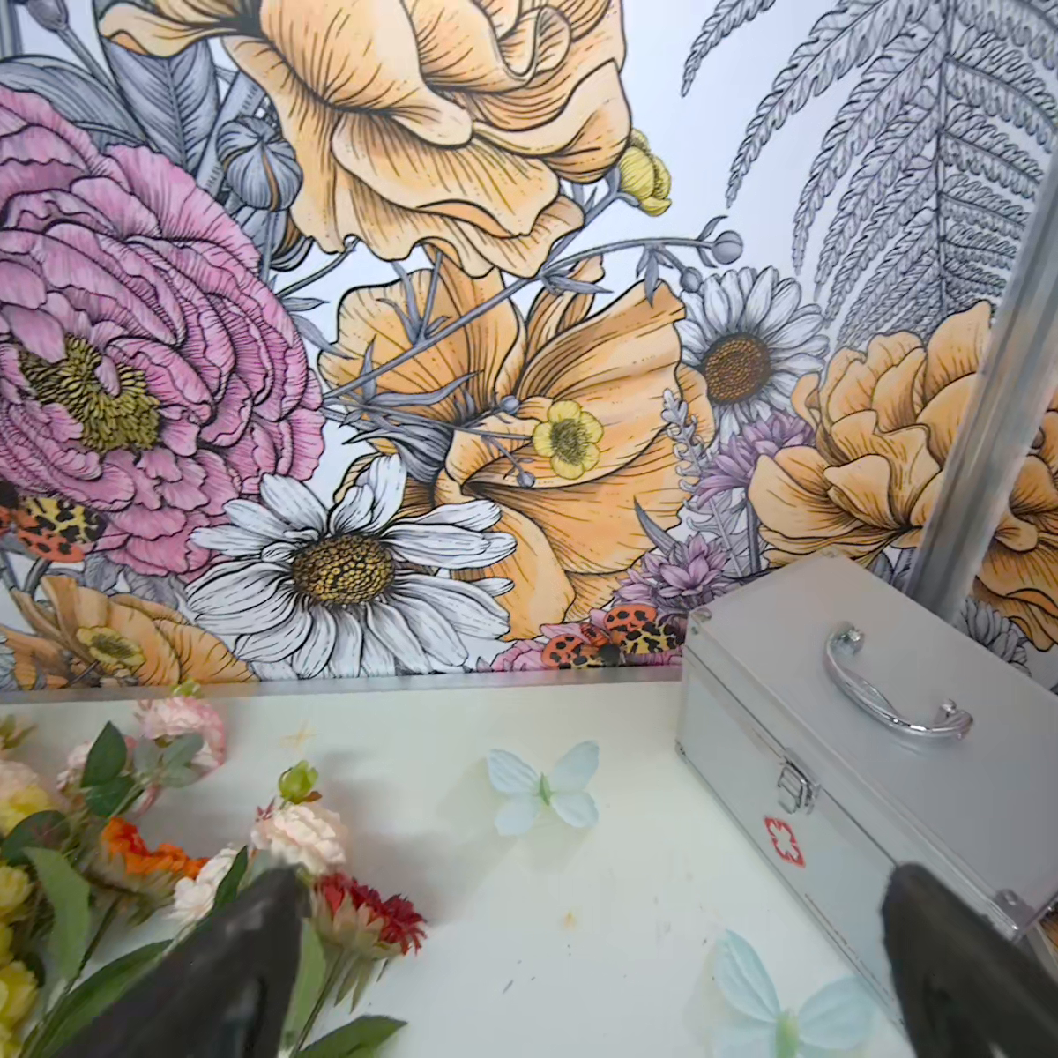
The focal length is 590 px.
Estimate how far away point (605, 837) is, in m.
0.488
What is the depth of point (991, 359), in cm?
46.8
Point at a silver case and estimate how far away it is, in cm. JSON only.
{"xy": [1003, 806], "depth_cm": 32.7}
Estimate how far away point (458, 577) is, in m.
0.593
